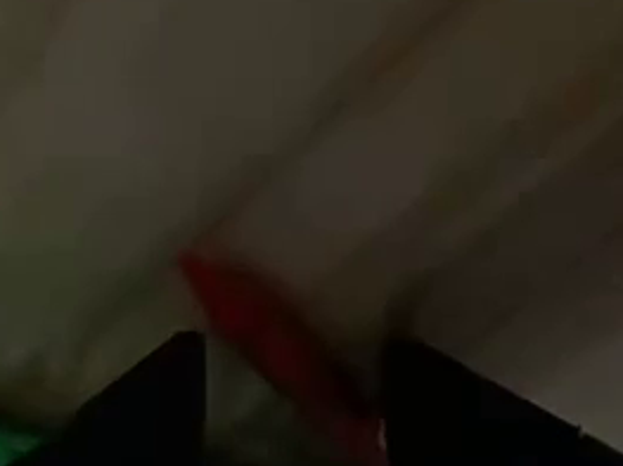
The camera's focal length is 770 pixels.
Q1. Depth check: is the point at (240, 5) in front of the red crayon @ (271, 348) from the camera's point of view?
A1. Yes.

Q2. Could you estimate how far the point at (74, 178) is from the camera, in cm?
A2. Around 9.2 cm.

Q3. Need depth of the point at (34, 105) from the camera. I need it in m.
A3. About 0.086 m from the camera.

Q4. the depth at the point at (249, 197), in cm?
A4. Roughly 9.2 cm from the viewpoint.

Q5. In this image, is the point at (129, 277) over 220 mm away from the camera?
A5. No.

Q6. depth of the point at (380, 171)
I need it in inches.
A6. Somewhere near 3.5 in.

